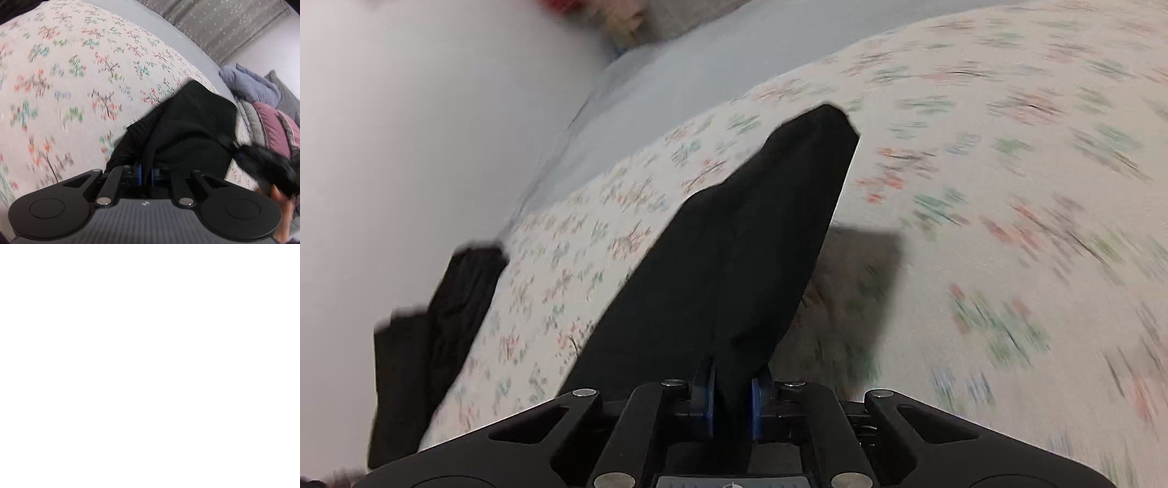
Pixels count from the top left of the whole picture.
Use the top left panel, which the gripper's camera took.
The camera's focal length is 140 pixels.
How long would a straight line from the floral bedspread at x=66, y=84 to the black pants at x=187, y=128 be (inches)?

Roughly 7.3 in.

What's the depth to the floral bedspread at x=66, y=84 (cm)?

Roughly 16.4 cm.

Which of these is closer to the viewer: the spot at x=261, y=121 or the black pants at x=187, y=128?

The black pants at x=187, y=128.

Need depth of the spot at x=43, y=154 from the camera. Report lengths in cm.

Roughly 11.3 cm.

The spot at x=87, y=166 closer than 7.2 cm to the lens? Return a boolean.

False

